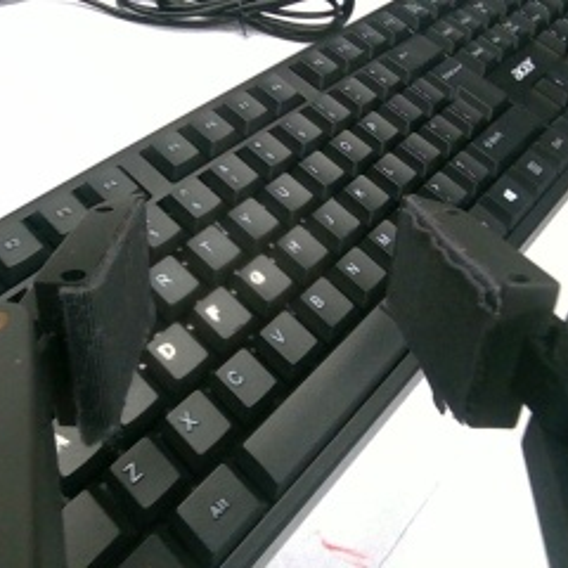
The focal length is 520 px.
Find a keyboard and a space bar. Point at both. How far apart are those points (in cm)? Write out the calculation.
Keyboard: pixel (460, 100), depth ~ 23.0 cm
Space bar: pixel (282, 443), depth ~ 14.1 cm
Offset in the image plane ~ 15.4 cm
Depth offset = 23.0 - 14.1 = 8.9 cm
Total distance = sqrt(offset in the image plane**2 + depth offset**2) = sqrt(15.4**2 + 8.9**2) = 17.8 cm
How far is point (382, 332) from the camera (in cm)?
16.4
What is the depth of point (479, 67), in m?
0.25
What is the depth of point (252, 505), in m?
0.13
